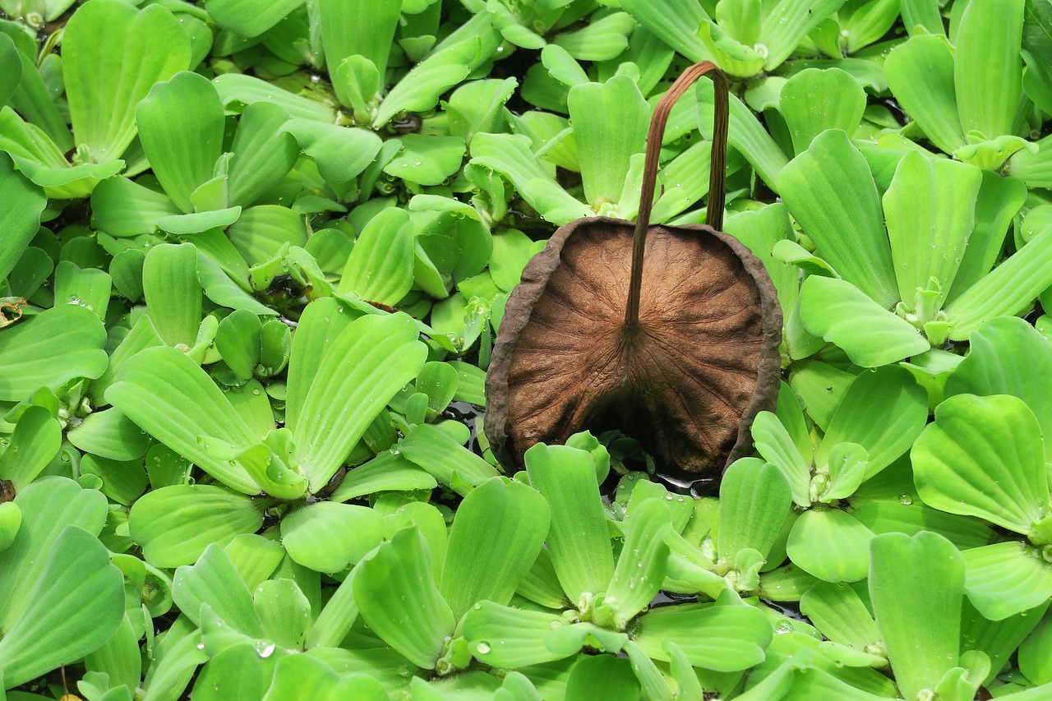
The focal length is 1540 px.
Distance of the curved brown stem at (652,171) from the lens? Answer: 55.4 cm
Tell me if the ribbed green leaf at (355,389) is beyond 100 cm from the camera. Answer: no
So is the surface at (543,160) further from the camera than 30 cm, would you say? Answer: yes
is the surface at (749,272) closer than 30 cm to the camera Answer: no
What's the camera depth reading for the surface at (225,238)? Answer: 63.6 cm
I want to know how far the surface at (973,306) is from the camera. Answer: 59.5 cm
